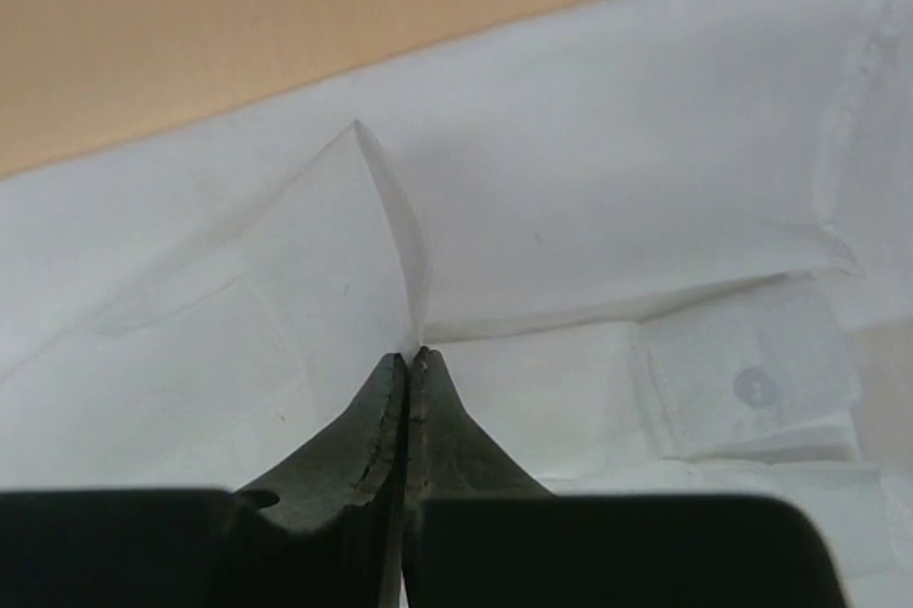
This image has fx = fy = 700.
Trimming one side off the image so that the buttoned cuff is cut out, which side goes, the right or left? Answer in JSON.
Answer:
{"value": "right"}
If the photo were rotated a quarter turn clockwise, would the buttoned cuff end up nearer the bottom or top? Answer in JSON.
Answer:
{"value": "bottom"}
